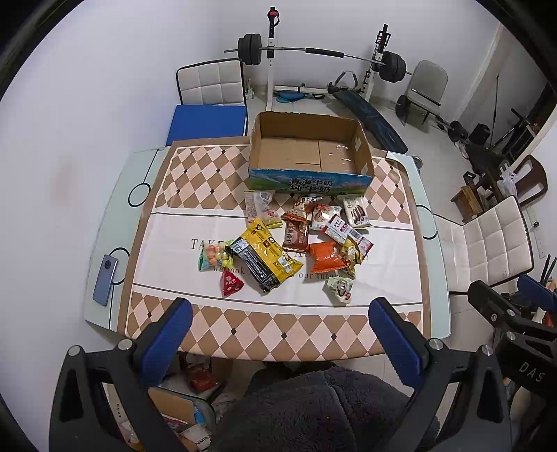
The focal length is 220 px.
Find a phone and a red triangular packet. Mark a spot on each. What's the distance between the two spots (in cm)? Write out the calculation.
Phone: at (105, 275), depth ≈ 47.6 cm
Red triangular packet: at (230, 282), depth ≈ 47.2 cm
Difference in the image plane ≈ 40.6 cm
Depth difference = 47.6 - 47.2 = 0.4 cm
Distance = √(difference in the image plane² + depth difference²) = √(40.6² + 0.4²) = 40.6 cm
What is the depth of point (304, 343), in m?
0.447
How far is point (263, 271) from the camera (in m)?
0.483
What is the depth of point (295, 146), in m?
0.671
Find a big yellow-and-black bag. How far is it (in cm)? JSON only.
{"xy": [266, 257], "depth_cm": 49.2}
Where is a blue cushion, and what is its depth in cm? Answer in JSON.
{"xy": [209, 122], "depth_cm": 98.8}
